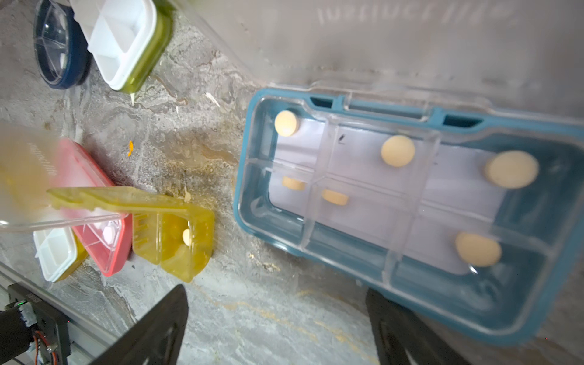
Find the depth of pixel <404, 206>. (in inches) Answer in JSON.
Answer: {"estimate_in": 3.4}
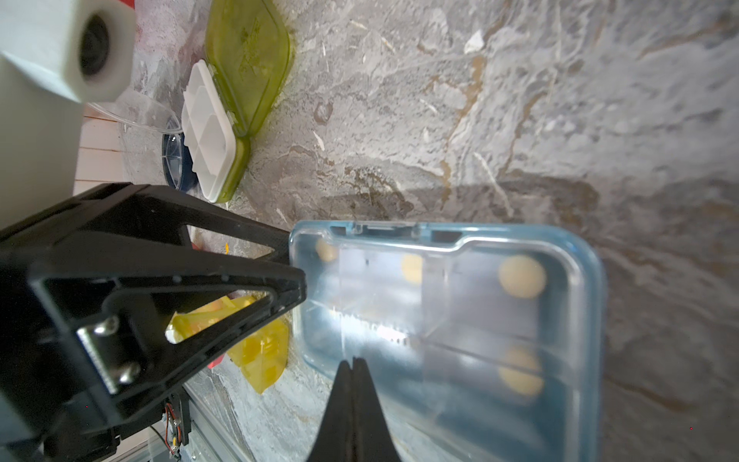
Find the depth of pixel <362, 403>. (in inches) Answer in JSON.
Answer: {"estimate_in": 2.8}
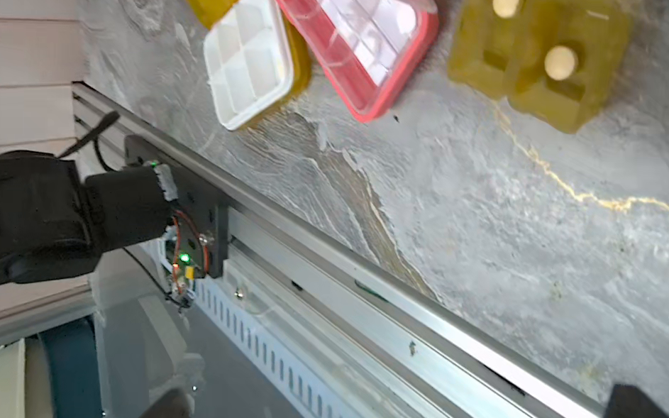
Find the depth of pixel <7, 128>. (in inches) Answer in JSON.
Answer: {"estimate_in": 25.8}
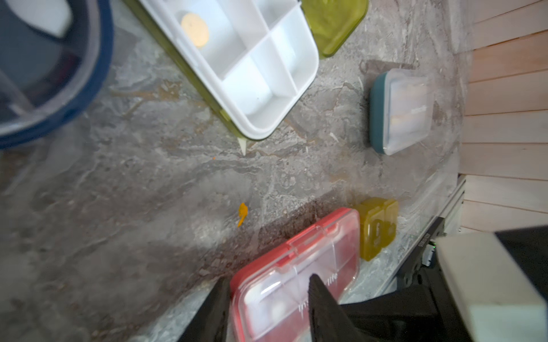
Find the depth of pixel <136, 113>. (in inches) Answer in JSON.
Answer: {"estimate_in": 3.0}
